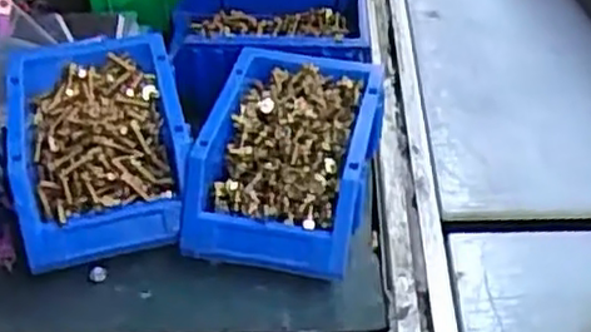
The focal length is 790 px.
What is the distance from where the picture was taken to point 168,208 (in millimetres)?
515

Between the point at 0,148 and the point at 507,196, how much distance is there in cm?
37.0

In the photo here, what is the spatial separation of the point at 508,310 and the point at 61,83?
0.337 m

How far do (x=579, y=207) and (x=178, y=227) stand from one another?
0.975 ft

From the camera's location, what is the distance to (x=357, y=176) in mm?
491

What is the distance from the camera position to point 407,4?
752 millimetres

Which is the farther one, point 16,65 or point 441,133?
point 441,133

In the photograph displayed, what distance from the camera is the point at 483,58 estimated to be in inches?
27.99

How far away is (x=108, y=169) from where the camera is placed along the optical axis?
0.518 metres

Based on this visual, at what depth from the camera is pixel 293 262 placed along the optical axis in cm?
50.0

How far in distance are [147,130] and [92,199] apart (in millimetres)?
56

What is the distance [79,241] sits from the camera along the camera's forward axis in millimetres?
509

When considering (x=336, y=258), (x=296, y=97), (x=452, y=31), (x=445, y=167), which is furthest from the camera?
(x=452, y=31)

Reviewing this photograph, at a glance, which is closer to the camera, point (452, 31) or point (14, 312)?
point (14, 312)

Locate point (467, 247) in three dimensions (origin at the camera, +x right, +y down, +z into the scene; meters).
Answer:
(0.123, 0.058, 0.563)

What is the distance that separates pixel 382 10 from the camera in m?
0.767

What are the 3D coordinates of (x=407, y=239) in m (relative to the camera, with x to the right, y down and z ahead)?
(0.080, 0.053, 0.565)

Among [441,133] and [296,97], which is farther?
[441,133]

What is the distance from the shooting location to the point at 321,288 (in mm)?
515

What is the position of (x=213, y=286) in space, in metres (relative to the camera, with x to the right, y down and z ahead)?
(-0.051, 0.077, 0.524)

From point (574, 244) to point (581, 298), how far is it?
0.051 meters

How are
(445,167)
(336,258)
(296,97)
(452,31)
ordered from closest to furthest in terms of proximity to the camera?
(336,258) < (296,97) < (445,167) < (452,31)

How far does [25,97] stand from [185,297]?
17.6 cm
